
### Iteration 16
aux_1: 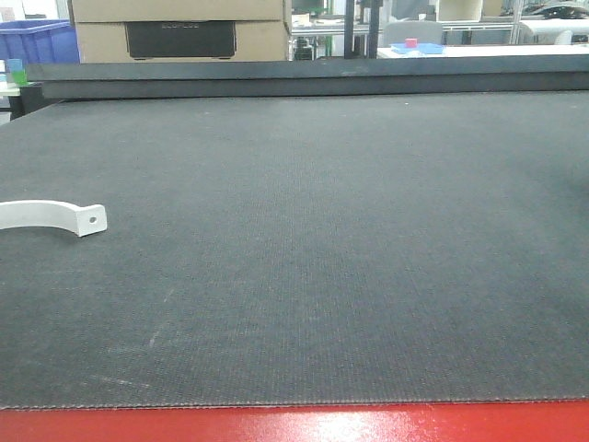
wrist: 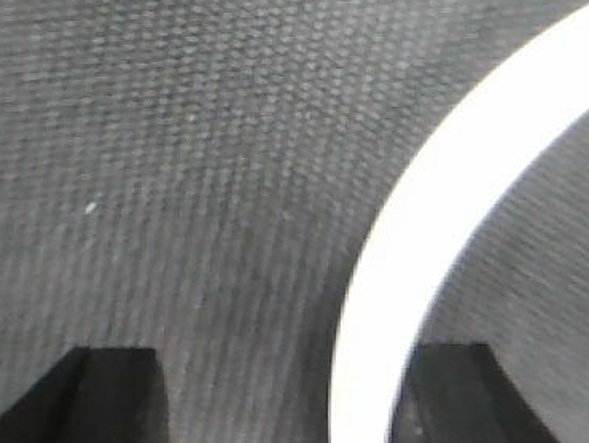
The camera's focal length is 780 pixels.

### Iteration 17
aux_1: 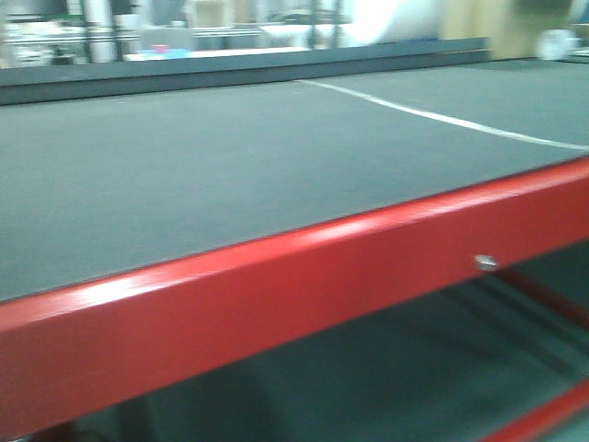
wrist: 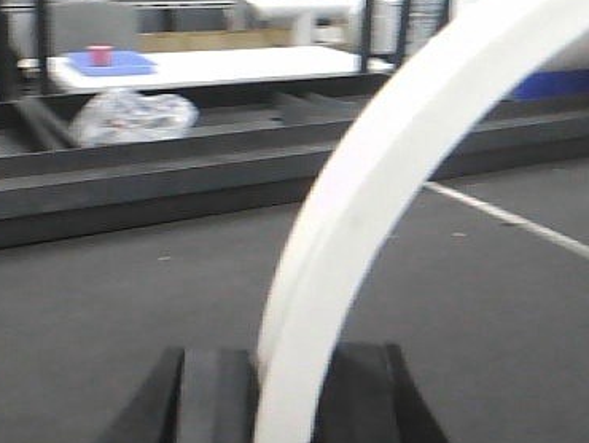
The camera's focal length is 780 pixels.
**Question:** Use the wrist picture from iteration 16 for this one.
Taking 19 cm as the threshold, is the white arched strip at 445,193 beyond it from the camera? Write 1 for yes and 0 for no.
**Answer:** 0

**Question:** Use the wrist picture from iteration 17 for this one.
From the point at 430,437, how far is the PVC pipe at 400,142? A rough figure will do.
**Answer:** 4 cm

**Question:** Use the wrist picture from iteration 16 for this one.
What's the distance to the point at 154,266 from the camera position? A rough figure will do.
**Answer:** 13 cm

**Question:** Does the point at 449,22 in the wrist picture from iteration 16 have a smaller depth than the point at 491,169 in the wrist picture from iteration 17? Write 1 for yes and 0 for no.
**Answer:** 1

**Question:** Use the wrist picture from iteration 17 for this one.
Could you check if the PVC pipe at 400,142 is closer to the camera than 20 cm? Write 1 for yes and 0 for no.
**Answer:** 1

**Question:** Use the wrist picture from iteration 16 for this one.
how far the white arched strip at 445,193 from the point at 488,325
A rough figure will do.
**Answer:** 3 cm

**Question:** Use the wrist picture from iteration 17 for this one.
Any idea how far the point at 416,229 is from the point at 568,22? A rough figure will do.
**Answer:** 96 cm

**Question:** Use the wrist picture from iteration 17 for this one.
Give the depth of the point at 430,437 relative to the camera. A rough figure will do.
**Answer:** 10 cm

